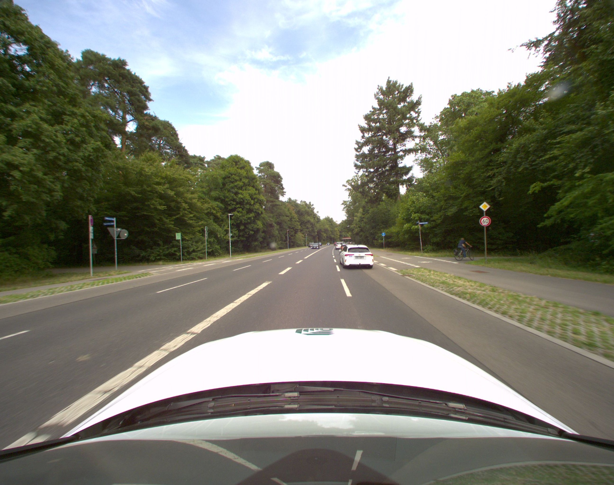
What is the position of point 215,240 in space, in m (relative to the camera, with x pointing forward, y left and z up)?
(30.63, 12.72, 0.16)

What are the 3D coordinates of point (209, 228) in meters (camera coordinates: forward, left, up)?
(27.64, 12.29, 1.52)

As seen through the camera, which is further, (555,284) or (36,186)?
(36,186)

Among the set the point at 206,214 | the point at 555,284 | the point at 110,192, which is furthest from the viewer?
the point at 206,214

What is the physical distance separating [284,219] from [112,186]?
4524 centimetres

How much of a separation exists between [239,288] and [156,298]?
2.34m

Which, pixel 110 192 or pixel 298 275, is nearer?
pixel 298 275

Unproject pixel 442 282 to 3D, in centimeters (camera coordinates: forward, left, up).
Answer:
(851, -484, -152)

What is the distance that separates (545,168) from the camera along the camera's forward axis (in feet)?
37.4

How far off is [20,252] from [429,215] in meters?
31.7

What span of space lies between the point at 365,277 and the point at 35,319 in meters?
9.74

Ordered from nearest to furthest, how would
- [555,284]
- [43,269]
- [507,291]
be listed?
[507,291] < [555,284] < [43,269]

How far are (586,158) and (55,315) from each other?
18.0 m

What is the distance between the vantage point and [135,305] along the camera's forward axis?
572cm

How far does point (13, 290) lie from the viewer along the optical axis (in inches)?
360

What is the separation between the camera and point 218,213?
106 feet

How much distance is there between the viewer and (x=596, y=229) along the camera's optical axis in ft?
27.8

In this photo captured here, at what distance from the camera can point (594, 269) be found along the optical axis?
8.91 m

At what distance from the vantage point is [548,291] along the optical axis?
6639 mm

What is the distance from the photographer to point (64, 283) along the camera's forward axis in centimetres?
1082

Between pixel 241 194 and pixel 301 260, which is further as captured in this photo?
pixel 241 194

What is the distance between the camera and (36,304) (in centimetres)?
592

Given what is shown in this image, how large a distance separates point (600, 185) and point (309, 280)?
11.0 metres
